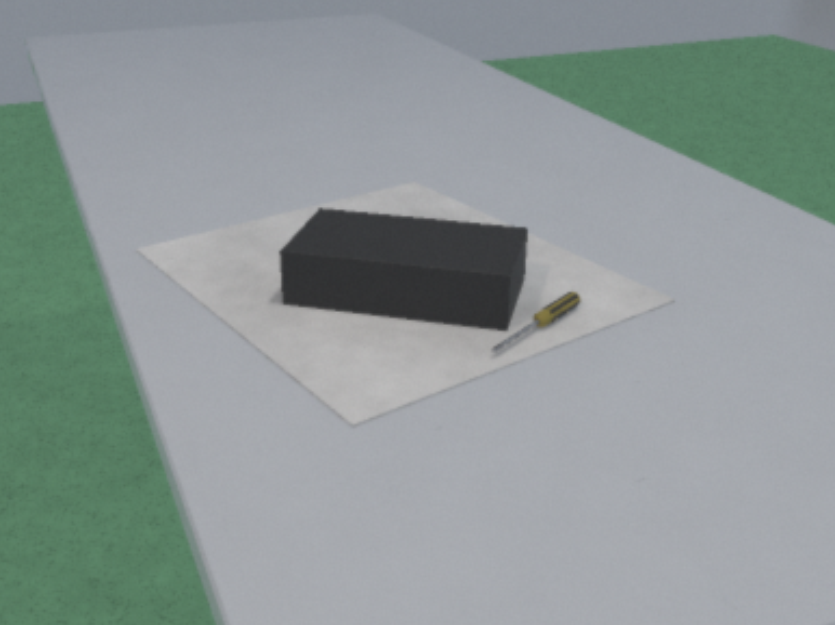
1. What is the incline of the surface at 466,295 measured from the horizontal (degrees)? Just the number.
90
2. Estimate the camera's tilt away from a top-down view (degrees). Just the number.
63
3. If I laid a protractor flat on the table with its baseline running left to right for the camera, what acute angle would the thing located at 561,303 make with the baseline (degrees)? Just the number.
51
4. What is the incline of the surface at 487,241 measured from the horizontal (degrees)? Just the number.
0
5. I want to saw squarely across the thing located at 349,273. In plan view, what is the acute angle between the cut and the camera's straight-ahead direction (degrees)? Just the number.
13
